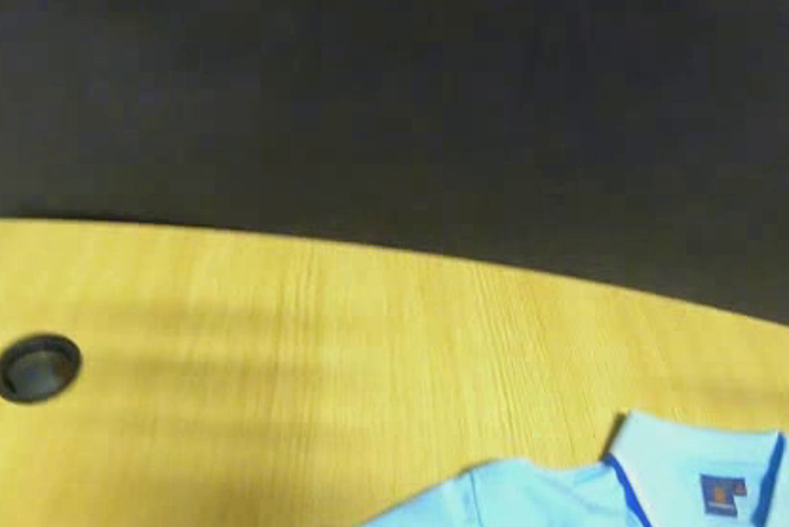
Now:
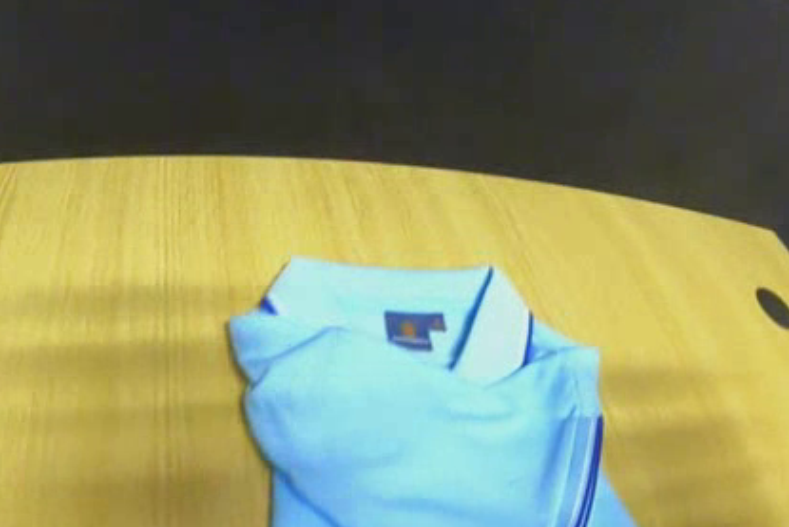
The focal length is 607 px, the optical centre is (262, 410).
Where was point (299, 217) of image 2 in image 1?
[614, 351]
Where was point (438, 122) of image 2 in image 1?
[741, 269]
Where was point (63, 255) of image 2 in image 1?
[400, 372]
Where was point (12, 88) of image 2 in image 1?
[357, 164]
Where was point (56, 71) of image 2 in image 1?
[415, 156]
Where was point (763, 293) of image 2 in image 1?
out of view
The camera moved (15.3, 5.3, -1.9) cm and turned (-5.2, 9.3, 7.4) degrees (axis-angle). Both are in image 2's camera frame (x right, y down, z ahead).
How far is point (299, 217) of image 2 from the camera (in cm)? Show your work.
Same point in image 1: (614, 351)
Lens distortion: too large to triangulate
Depth by eye ≈ 42.3 cm
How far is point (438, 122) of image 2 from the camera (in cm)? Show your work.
Same point in image 1: (741, 269)
Lens distortion: too large to triangulate
Depth by eye ≈ 40.9 cm
